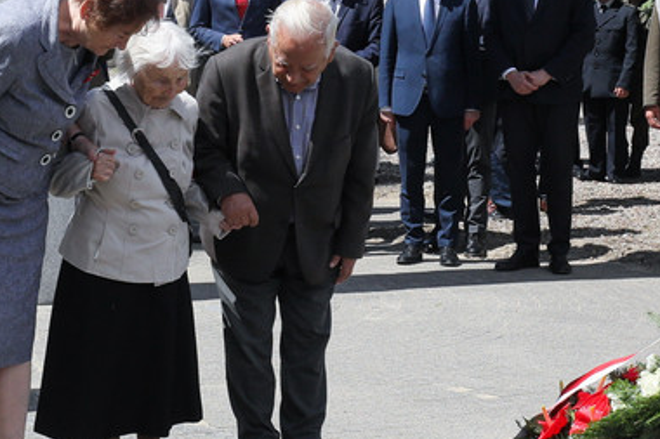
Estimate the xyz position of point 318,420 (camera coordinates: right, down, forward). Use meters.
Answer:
(-0.04, 0.77, 6.18)

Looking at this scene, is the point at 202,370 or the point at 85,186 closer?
the point at 85,186

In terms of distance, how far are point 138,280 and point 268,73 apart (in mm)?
907

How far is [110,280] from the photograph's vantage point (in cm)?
566

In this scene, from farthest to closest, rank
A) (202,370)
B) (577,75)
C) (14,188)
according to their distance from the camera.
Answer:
(577,75) → (202,370) → (14,188)

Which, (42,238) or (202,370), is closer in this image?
(42,238)

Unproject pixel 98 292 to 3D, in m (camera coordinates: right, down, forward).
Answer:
(-0.80, 0.25, 5.67)

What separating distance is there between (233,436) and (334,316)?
2.62 meters

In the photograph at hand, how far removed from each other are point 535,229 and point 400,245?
1444 millimetres

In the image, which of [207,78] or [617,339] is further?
[617,339]

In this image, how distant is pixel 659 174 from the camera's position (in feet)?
53.4

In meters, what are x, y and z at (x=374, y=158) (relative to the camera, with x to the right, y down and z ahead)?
(0.17, -0.23, 6.17)

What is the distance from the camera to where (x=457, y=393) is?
7.49m

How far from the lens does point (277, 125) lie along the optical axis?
5.94m

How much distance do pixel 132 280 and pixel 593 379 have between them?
6.13 feet

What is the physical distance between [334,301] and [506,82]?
207 centimetres

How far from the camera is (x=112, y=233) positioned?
565 centimetres

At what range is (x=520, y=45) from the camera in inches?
421

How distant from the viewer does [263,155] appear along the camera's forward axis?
5958 mm

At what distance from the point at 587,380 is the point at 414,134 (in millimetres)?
6693

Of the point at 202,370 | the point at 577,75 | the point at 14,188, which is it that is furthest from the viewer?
the point at 577,75

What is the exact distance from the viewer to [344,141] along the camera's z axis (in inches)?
237

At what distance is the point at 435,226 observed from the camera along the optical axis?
11923 millimetres
